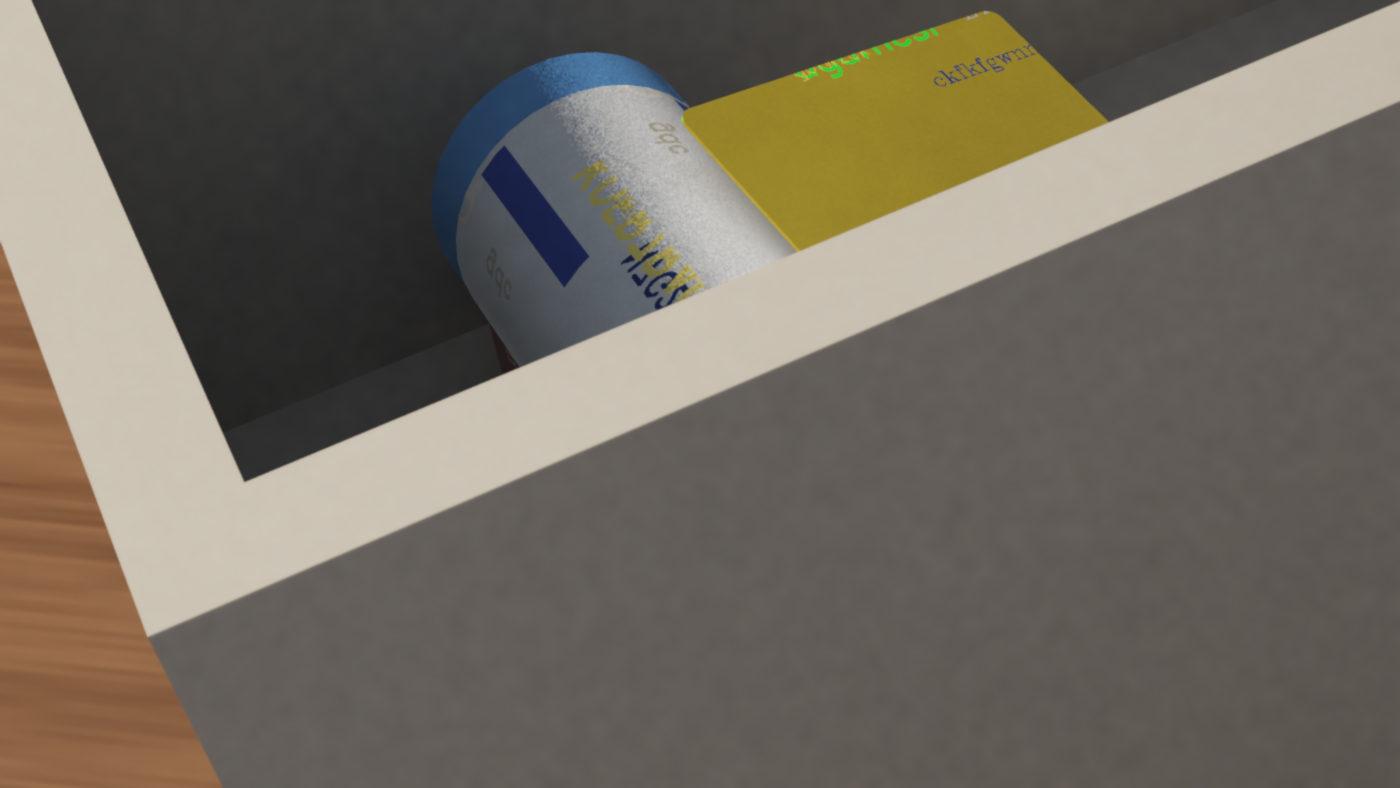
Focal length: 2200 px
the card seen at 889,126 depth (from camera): 42.8 centimetres
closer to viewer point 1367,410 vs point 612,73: point 1367,410
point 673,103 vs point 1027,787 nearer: point 1027,787
